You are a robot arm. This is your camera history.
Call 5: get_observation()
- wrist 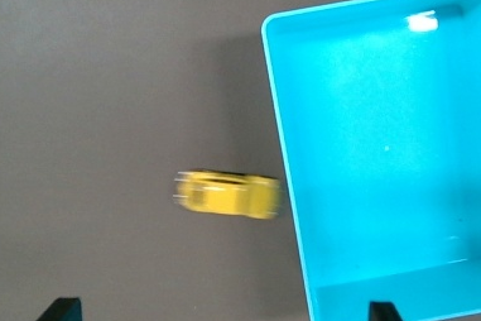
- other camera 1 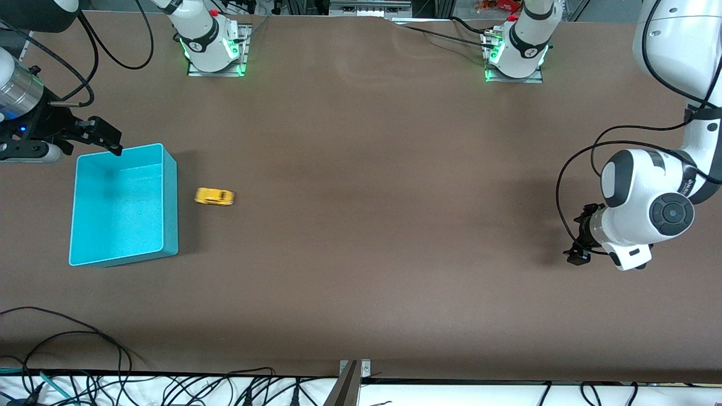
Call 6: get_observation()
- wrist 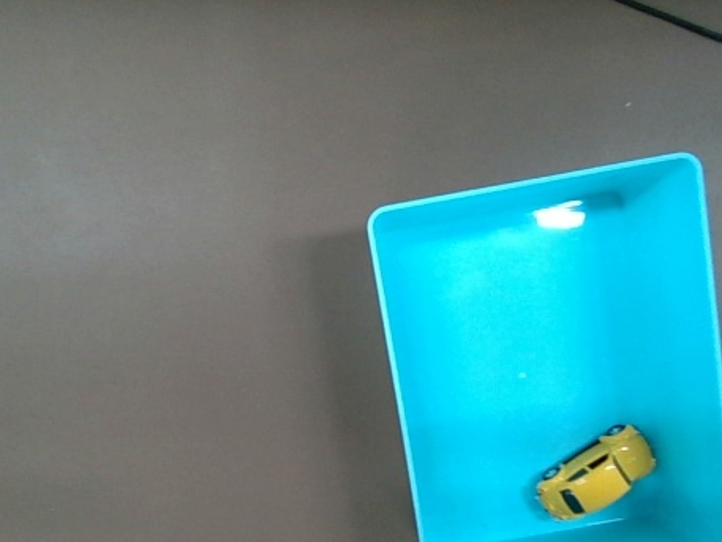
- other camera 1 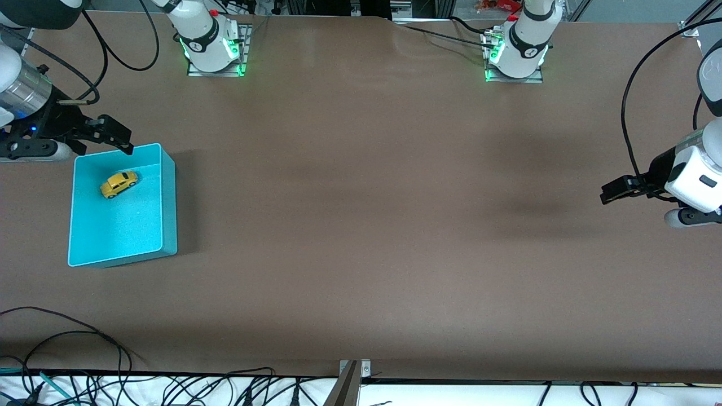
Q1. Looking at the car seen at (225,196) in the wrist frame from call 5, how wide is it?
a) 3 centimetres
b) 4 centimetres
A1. b) 4 centimetres

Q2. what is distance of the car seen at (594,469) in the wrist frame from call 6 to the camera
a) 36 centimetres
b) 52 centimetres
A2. b) 52 centimetres

